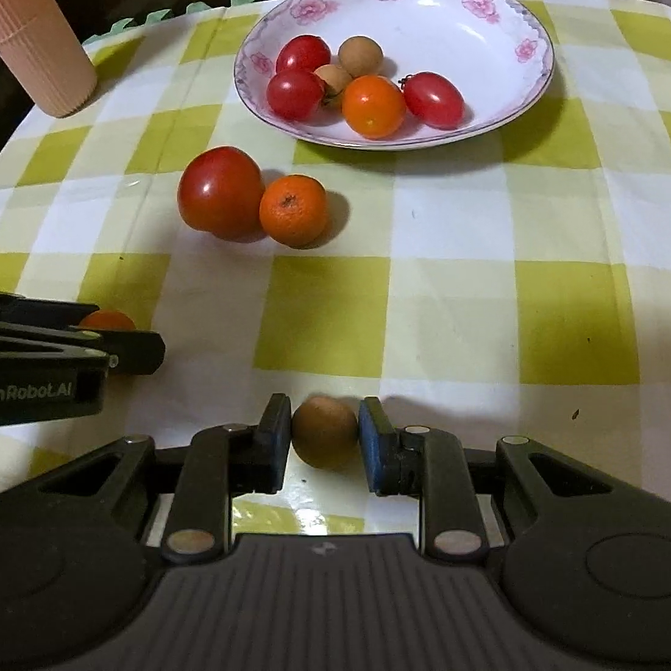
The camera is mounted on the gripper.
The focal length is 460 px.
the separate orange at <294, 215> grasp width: 3.1 cm
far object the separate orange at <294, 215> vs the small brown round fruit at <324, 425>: the separate orange
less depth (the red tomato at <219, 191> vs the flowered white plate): the red tomato
